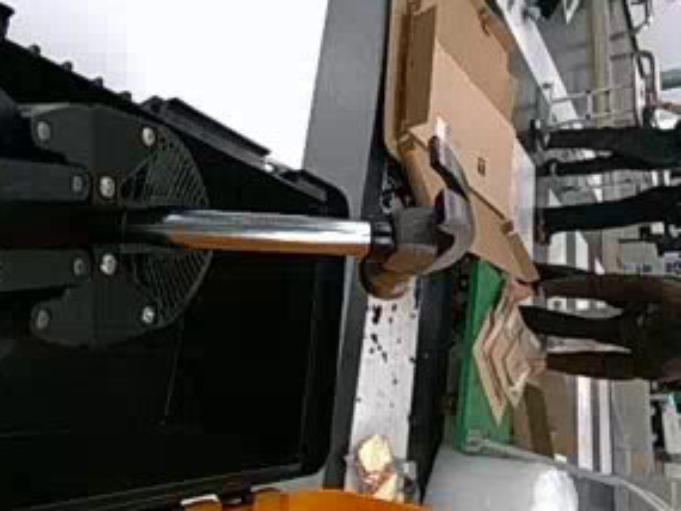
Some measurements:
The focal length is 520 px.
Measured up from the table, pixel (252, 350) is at three inches.
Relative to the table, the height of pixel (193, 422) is one inch.
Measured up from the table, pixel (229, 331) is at two inches.
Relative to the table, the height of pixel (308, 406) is five inches.
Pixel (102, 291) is seven inches above the table.
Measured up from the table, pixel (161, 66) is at zero inches.
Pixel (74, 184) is eight inches above the table.
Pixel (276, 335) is four inches above the table.
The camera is fourteen inches above the table.
